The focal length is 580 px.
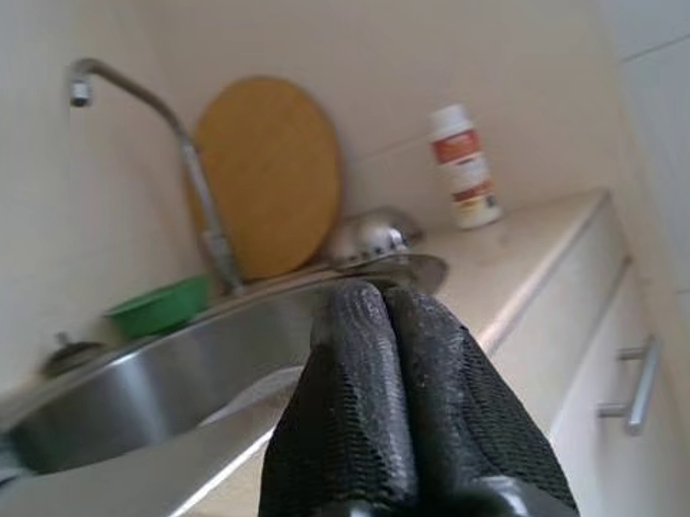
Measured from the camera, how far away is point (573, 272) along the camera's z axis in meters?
0.43

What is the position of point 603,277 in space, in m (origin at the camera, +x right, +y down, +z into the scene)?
(0.218, 0.016, 0.488)

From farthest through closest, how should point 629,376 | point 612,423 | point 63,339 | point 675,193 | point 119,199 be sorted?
point 119,199
point 63,339
point 675,193
point 629,376
point 612,423

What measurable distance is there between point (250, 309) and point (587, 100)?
434 mm

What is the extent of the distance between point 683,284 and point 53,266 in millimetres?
706

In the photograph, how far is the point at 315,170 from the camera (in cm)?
75.2

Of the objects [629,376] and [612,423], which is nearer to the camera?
[612,423]

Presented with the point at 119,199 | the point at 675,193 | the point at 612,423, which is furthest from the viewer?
the point at 119,199

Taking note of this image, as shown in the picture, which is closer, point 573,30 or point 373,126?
point 573,30

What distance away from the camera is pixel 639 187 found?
57.6 centimetres

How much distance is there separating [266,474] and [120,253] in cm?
76.2

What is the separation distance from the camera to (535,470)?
6.3 cm

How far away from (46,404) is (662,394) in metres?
0.60

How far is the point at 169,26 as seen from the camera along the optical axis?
0.86 metres

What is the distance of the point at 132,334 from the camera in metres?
0.69

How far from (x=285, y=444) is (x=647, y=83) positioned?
0.59 metres

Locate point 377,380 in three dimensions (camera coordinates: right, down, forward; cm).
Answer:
(0.4, 1.4, 6.7)

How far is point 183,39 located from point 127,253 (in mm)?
329

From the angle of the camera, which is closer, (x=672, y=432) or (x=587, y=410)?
(x=587, y=410)

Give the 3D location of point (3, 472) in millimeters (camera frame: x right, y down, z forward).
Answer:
(-226, 141, 385)

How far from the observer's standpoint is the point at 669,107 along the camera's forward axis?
21.38 inches

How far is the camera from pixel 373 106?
71.5cm

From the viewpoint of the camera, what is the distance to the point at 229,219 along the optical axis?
32.35 inches
